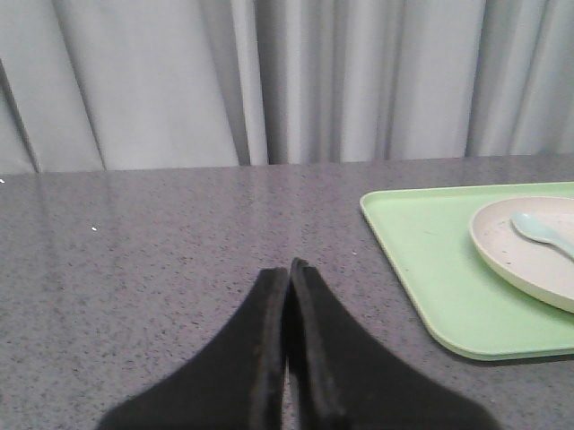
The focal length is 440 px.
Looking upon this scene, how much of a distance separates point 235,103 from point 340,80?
0.158 meters

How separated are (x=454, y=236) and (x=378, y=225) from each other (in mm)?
79

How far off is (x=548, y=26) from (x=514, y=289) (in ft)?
1.419

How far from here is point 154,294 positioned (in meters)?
0.385

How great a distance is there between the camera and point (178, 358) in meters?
0.317

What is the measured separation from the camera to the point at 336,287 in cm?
39.1

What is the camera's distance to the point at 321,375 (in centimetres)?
6.9

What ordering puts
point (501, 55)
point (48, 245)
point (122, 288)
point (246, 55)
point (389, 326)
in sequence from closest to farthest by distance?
point (389, 326), point (122, 288), point (48, 245), point (246, 55), point (501, 55)

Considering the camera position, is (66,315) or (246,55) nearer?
(66,315)

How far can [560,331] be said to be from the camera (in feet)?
1.095

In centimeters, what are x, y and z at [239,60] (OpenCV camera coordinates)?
(-6.5, -18.4, 60.4)

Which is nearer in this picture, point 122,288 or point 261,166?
point 122,288

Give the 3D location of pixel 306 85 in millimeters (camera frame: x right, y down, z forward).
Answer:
(27, -158, 635)

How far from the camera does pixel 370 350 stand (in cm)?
7.6

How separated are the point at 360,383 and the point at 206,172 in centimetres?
59.7

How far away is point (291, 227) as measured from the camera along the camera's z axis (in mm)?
490

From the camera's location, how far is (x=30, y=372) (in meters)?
0.308

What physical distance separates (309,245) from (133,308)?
0.591 feet

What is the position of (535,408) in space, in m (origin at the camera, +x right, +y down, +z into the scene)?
(0.155, 0.133, 0.276)

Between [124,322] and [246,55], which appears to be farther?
[246,55]

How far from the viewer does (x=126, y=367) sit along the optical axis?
31.1 cm

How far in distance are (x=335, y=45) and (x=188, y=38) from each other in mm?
205

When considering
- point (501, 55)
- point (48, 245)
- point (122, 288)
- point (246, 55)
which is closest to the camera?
point (122, 288)
